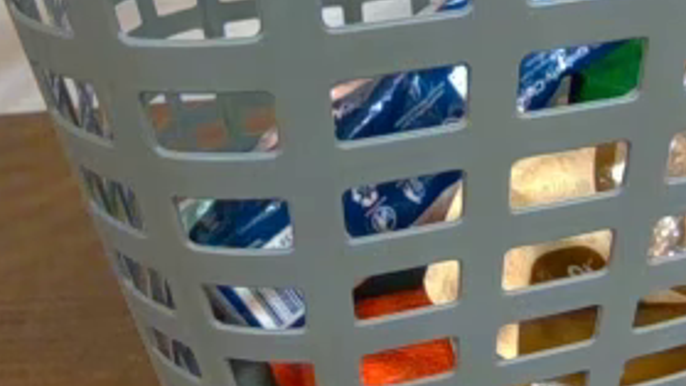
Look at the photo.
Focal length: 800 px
Operator: whats closer to the camera the surface at <18, 202> or the surface at <660, 92>
Robot: the surface at <660, 92>
Operator: whats closer to the camera the surface at <94, 141> or the surface at <25, 180>
Robot: the surface at <94, 141>
Operator: whats closer to the camera the surface at <475, 40> or the surface at <475, 288>
Robot: the surface at <475, 40>
Operator: camera to the surface at <141, 247> distance pls
No need to be exact.
Robot: 17 centimeters
Operator: Give the 3D distance separating the surface at <141, 247> and the surface at <475, 40>. No need to be exact.
Robot: 8 centimeters
